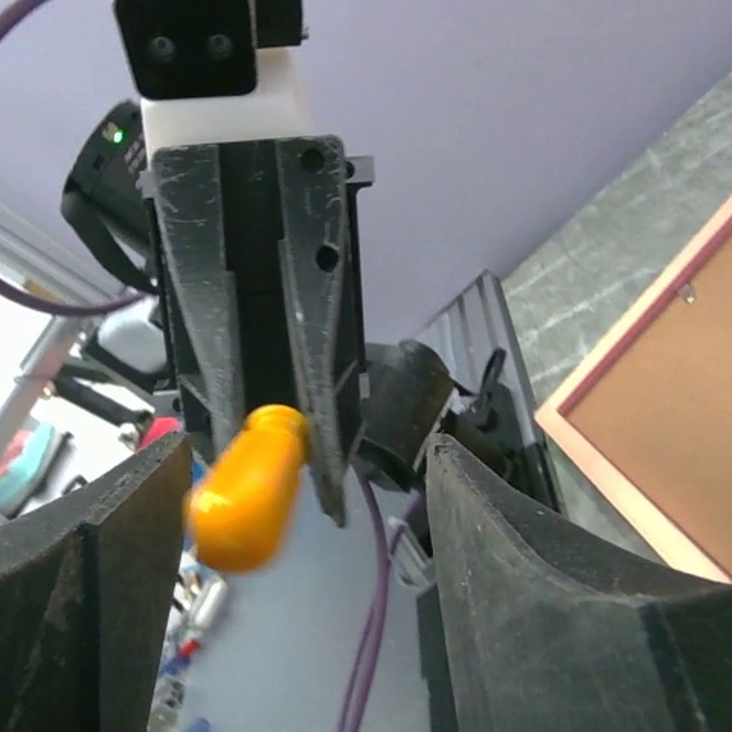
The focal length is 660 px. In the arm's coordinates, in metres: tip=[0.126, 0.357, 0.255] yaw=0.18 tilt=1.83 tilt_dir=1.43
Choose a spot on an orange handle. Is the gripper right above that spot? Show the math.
Orange handle: pixel (243, 496)
Spot straight below the gripper: (308, 446)
Gap right in the picture ≈ 0.005 m (measured in the arm's xy plane; from this camera angle, the point appears left of the landing spot)
Gap up in the picture ≈ -0.036 m
Picture right, in the arm's axes = (cos(yaw), sin(yaw)) = (cos(0.18), sin(0.18)) = (0.984, 0.179)
Picture up, in the arm's axes = (-sin(yaw), cos(yaw)) = (-0.179, 0.984)
Move = gap right × picture right + gap up × picture up = 0.005 × (0.984, 0.179) + (-0.036) × (-0.179, 0.984) = (0.011, -0.035) m
Target = tip + move = (0.126, 0.357) + (0.011, -0.035) = (0.137, 0.322) m
Distance to move = √(0.011² + (-0.035)²) = 0.037 m
Lined up (within 0.02 m)? 0.037 ≥ 0.02, so no
